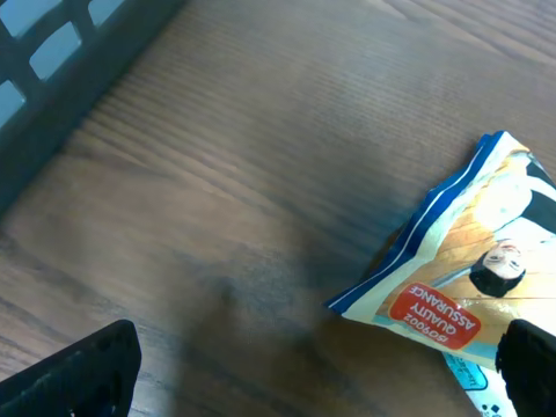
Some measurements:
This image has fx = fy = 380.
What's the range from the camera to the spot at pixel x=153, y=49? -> Roughly 22.3 centimetres from the viewpoint.
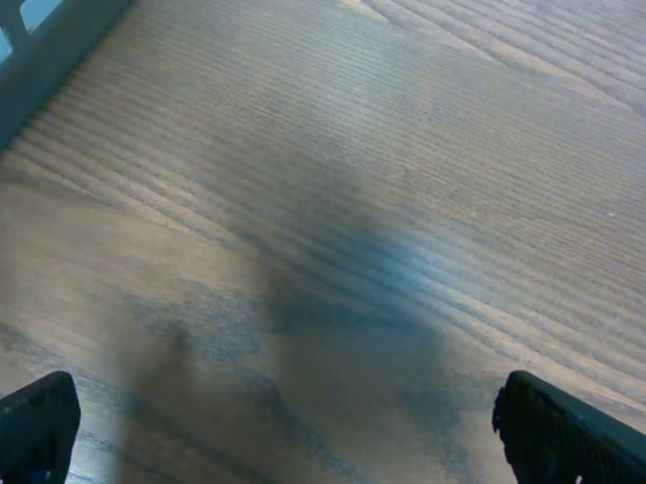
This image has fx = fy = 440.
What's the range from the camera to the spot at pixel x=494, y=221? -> Roughly 21.9 centimetres from the viewpoint.
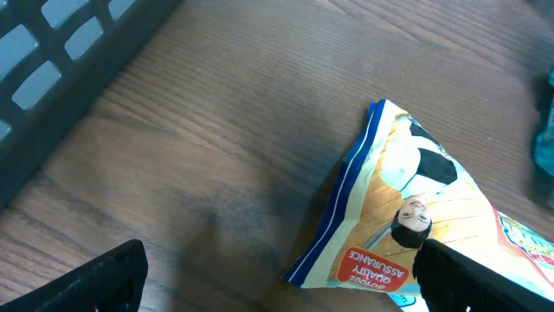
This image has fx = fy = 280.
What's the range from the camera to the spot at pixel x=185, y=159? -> Roughly 18.2 centimetres from the viewpoint.
